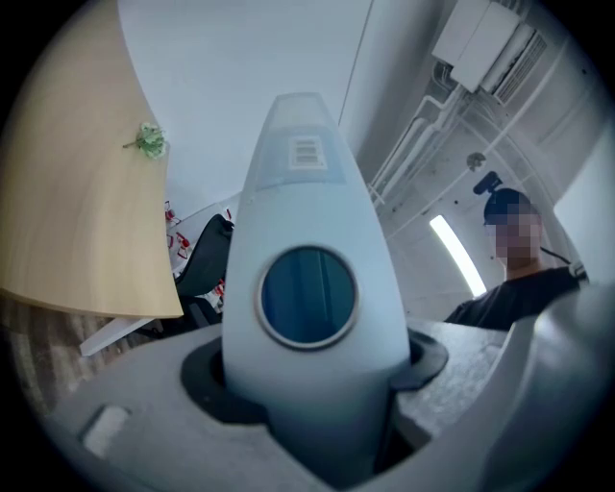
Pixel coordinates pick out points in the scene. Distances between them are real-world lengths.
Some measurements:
how far between the spot at column 195, row 140 and the spot at column 400, row 171 Answer: About 2.3 m.
Answer this for the image: the spot at column 400, row 171 closer to the camera than the spot at column 183, row 205? Write 1 for yes and 0 for no. Answer: 0
Looking at this photo, what's the depth of the spot at column 404, row 163? Answer: Looks like 1.6 m.
Checking: how far is the spot at column 202, row 298 from the spot at column 446, row 239? Answer: Estimated: 3.0 m.
Which one's further back, the spot at column 401, row 209 or the spot at column 195, row 140? Answer: That's the spot at column 401, row 209.
Tell me how far into the scene the spot at column 202, row 298 sits, measured from the camera. Answer: Around 1.1 m.
Quick one: depth of the spot at column 446, row 239? Answer: Its depth is about 1.6 m.
